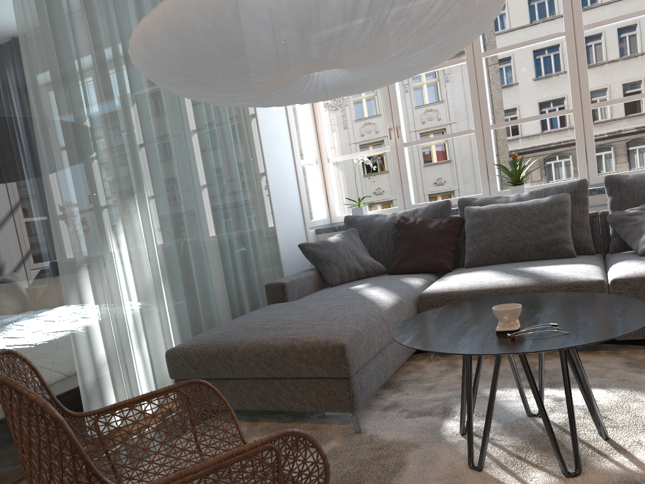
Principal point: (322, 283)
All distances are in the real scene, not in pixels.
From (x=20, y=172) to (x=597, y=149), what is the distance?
57625 millimetres

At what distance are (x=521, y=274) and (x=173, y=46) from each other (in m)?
2.11

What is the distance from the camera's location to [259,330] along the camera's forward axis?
264 centimetres

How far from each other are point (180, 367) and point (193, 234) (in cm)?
92

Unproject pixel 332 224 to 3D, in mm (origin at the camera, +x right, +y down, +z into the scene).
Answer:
(92, -530, 4932)

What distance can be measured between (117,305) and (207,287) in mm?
701

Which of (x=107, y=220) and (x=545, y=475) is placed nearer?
(x=545, y=475)

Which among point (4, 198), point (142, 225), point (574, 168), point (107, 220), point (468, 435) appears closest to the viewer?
point (468, 435)

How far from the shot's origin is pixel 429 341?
1791mm

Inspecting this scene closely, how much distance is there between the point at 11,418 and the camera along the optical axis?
118 centimetres

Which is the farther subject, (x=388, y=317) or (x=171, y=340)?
(x=171, y=340)

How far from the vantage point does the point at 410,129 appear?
60.7 metres

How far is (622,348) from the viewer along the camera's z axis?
9.34 feet

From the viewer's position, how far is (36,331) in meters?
2.30

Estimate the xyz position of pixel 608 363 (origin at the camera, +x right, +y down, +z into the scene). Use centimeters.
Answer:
(137, 38, 266)

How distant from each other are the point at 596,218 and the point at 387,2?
2.45 meters

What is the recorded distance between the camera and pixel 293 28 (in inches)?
67.0

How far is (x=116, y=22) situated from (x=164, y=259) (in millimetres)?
1235

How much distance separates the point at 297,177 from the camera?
175 inches

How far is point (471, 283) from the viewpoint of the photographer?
3057 millimetres

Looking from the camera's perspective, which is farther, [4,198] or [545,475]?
[4,198]

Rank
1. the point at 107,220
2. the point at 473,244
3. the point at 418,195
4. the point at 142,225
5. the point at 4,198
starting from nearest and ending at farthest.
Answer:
the point at 4,198 → the point at 107,220 → the point at 142,225 → the point at 473,244 → the point at 418,195

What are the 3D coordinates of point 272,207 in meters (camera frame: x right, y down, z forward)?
(-0.37, -0.56, 4.07)
